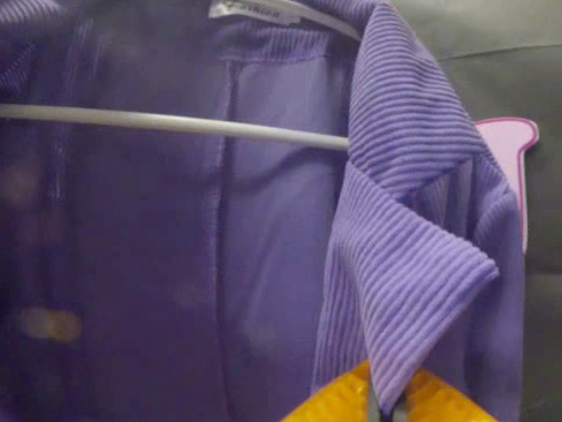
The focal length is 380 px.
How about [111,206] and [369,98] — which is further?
[111,206]

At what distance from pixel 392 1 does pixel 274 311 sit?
0.704 metres

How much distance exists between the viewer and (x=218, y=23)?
0.186m

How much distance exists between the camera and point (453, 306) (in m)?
0.096

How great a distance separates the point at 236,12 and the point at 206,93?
6.0cm

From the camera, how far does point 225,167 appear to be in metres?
0.186

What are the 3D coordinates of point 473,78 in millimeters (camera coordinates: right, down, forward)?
(282, -234, 469)

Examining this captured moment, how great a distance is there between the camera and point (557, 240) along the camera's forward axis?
0.370m

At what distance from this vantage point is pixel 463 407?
8.8cm

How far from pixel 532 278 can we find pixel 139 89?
48.5cm

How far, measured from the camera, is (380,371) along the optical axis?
0.103 meters

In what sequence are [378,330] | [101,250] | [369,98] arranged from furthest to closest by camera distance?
[101,250]
[369,98]
[378,330]

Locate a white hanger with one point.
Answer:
[160, 120]

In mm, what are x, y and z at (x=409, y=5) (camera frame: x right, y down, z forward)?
(215, -450, 567)

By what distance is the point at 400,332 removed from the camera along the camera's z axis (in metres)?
0.102

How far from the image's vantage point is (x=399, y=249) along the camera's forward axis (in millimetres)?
111

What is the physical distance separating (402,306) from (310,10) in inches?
7.26

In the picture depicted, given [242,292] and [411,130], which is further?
[242,292]
